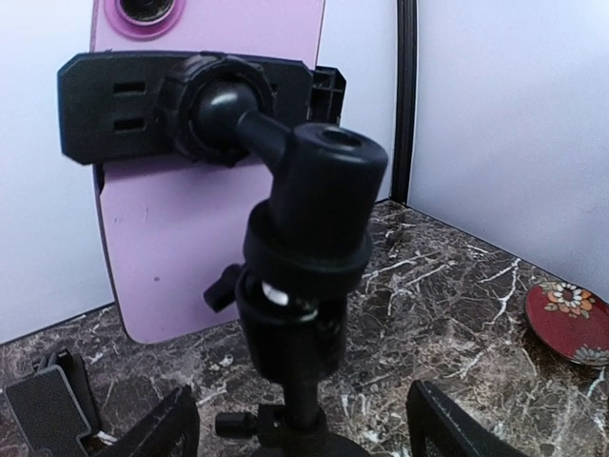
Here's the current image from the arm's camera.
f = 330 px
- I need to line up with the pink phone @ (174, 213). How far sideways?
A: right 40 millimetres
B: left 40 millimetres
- B: left 40 millimetres
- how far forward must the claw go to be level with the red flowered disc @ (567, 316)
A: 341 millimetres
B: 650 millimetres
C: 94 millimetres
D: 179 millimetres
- D: 179 millimetres
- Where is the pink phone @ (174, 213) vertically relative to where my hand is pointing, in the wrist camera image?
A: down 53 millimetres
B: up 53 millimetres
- B: up 53 millimetres
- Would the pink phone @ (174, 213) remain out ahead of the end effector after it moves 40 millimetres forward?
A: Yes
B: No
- B: No
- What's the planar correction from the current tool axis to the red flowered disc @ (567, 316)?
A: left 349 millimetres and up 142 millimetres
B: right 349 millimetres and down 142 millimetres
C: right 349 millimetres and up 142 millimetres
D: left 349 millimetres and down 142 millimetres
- B: right 349 millimetres and down 142 millimetres
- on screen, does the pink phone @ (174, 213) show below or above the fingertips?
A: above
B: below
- A: above
